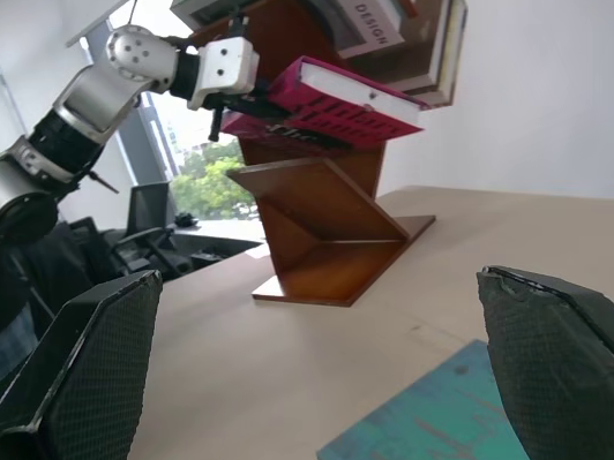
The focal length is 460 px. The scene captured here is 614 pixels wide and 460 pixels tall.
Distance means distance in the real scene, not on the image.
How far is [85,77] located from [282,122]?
198mm

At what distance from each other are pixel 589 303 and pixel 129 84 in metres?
0.430

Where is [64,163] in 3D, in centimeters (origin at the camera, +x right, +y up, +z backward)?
(-23.4, 6.4, -42.2)

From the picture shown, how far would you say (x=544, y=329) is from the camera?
0.258ft

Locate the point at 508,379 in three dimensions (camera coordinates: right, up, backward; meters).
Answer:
(0.039, -0.029, -0.090)

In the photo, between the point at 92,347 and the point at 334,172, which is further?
the point at 334,172

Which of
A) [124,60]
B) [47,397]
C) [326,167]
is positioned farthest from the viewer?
[326,167]

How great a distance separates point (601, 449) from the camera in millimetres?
65

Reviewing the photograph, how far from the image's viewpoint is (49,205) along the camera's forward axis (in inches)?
17.10

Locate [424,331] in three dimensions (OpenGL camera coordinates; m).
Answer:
(0.111, -0.097, -0.438)

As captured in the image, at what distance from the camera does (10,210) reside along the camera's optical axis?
404 millimetres

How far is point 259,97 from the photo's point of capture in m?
0.450

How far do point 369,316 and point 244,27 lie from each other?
12.58 inches

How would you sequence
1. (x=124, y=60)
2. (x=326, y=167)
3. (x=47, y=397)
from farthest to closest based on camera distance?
(x=326, y=167) → (x=124, y=60) → (x=47, y=397)

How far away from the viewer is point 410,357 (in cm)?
40.7

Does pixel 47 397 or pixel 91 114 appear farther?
pixel 91 114

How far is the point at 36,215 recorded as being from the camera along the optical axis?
42.7 cm

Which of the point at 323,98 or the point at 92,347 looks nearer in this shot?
the point at 92,347

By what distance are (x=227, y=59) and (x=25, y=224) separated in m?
0.252

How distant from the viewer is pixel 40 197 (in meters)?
0.421

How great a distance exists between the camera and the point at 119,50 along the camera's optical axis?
401 millimetres
